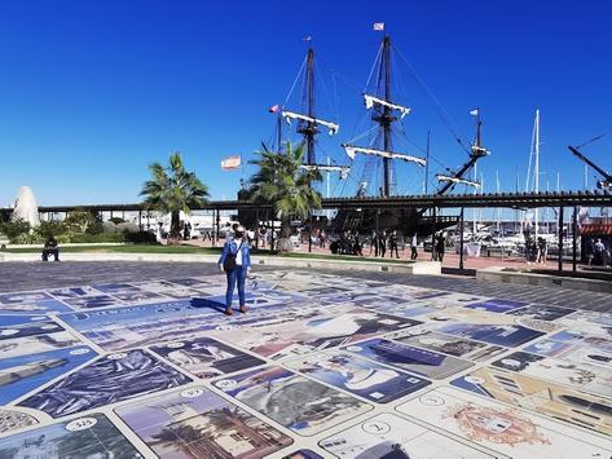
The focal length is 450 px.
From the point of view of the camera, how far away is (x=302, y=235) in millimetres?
45046

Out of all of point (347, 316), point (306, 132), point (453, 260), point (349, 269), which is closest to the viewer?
point (347, 316)

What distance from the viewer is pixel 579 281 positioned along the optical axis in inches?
518

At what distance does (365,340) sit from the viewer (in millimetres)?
6913

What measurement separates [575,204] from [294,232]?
34.4m

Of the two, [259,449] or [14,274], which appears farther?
[14,274]

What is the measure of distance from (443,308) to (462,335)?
2.48m

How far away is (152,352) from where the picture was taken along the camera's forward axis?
627 centimetres

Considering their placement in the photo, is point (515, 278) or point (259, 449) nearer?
point (259, 449)

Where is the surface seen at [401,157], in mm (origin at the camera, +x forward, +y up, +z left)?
(55142, 8925, -11867)

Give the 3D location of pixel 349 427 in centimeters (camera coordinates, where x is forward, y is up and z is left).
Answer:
(393, -173, -39)

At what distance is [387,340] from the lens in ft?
22.6

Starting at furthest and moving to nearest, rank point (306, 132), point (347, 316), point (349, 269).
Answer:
point (306, 132), point (349, 269), point (347, 316)

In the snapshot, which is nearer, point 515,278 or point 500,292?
point 500,292

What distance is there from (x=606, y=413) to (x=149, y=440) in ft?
13.6

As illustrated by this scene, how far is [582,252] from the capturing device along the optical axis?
24.1 metres

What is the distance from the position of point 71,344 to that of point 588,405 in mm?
6594

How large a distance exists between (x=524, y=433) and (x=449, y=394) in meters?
0.96

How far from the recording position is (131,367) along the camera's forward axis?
18.4 ft

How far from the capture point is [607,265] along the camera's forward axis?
2206cm

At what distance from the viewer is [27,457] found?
3486mm

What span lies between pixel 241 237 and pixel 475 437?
6.05 metres

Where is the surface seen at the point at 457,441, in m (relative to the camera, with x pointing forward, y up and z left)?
(3.66, -1.75, -1.25)
